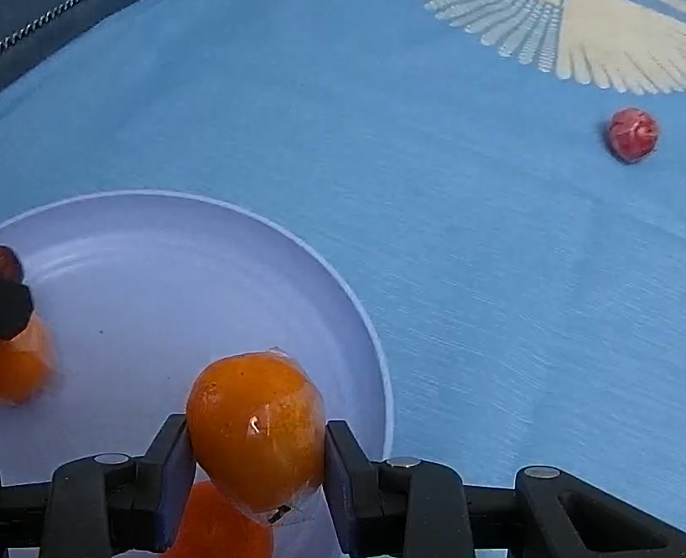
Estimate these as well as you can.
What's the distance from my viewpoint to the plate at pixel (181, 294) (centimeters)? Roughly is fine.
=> 25 cm
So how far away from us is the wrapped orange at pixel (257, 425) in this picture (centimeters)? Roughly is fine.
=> 12 cm
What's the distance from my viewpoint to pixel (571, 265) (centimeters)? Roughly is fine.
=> 29 cm
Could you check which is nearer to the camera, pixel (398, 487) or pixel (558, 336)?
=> Pixel (398, 487)
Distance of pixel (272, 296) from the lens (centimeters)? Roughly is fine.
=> 24 cm
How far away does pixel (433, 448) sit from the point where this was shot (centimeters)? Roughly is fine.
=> 22 cm
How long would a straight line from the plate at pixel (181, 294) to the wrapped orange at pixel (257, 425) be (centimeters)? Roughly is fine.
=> 13 cm
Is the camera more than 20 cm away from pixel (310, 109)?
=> Yes
